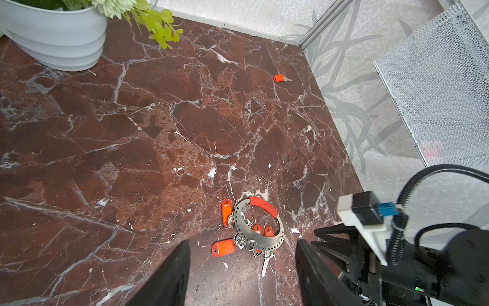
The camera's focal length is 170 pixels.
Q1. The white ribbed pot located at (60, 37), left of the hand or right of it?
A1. Left

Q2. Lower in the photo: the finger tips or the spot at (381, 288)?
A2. The spot at (381, 288)

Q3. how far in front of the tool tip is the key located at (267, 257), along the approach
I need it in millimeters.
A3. 164 mm

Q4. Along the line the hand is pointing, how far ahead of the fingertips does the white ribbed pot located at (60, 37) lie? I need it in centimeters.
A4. 18.7 cm

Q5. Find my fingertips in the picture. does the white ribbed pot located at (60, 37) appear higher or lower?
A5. Higher

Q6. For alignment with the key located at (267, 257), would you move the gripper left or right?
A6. Right

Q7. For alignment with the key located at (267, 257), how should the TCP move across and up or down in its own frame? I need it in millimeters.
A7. 53 mm right / 253 mm down

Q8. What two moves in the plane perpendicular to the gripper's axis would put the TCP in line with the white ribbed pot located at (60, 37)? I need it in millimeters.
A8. 221 mm left / 111 mm up

